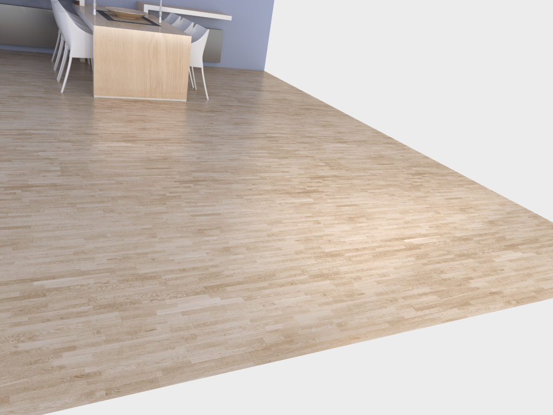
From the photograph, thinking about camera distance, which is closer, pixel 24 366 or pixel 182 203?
pixel 24 366

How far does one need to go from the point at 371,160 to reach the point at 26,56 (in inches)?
189

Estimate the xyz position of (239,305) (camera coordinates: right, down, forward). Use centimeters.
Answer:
(-17, 45, 223)

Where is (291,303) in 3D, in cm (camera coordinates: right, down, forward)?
(7, 46, 230)

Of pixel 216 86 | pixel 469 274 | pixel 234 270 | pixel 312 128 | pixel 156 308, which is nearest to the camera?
pixel 156 308

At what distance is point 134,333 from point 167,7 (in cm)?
591

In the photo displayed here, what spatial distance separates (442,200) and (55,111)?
139 inches

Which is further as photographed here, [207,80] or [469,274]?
[207,80]

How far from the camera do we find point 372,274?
2664 mm

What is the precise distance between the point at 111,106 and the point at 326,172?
92.0 inches

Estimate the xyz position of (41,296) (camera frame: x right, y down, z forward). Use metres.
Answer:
(-1.01, 0.38, 2.06)

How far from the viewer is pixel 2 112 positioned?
4144mm

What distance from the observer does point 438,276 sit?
9.05 feet

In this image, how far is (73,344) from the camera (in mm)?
1840

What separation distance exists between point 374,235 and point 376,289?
64 centimetres

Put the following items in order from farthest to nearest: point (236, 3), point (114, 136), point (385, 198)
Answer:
point (236, 3) → point (114, 136) → point (385, 198)

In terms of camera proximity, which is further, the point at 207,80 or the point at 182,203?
the point at 207,80

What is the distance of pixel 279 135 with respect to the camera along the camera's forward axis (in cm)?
486

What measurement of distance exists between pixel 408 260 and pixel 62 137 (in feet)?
9.25

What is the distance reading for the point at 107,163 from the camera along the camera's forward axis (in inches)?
138

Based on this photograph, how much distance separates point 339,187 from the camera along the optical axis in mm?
3796

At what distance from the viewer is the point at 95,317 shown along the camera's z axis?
200 centimetres

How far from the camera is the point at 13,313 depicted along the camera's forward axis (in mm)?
1940
